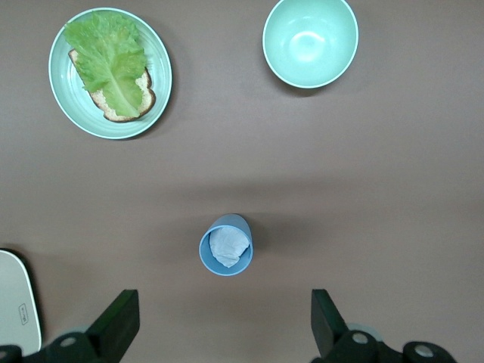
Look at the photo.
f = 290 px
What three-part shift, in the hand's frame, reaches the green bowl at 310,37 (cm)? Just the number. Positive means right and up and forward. (11.2, 26.5, 31.3)
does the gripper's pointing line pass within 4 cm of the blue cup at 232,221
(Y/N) Y
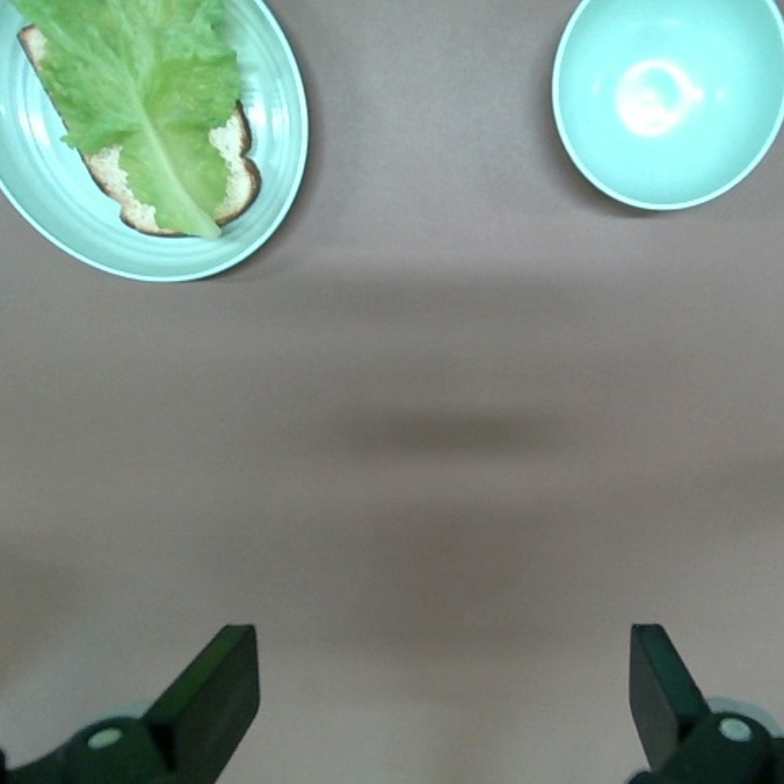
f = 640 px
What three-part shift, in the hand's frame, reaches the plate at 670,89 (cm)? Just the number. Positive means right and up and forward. (12.6, 23.6, 25.3)
